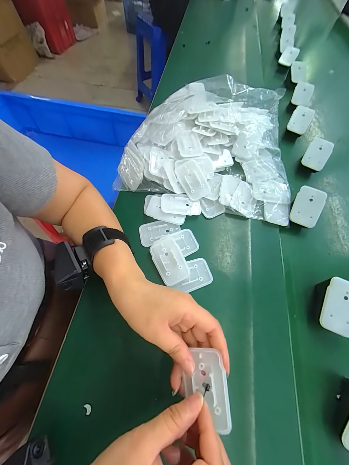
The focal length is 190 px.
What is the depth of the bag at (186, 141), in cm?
36.8
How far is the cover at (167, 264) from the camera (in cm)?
28.5
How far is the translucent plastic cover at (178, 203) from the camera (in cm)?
32.8
